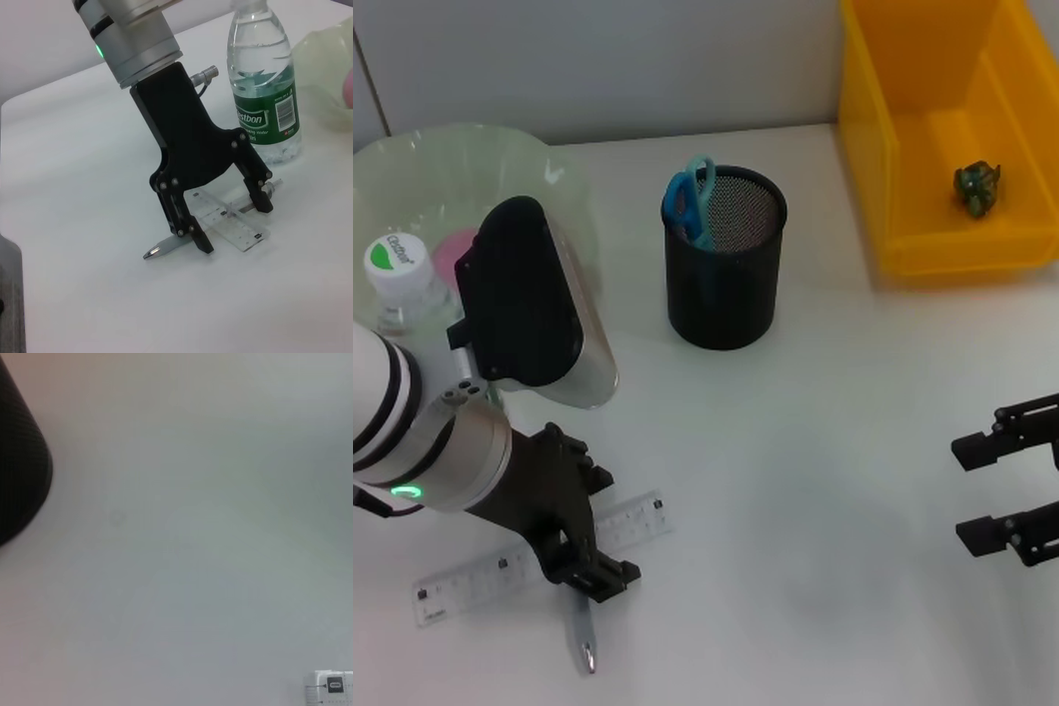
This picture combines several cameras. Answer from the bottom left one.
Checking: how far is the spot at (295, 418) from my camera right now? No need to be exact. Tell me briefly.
Approximately 0.26m.

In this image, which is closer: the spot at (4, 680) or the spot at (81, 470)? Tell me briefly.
The spot at (4, 680).

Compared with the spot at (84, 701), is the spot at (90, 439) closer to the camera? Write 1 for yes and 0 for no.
0

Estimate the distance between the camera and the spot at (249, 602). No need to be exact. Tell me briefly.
Roughly 0.22m.

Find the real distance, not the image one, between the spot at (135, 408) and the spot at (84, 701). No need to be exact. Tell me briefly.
About 0.13m.

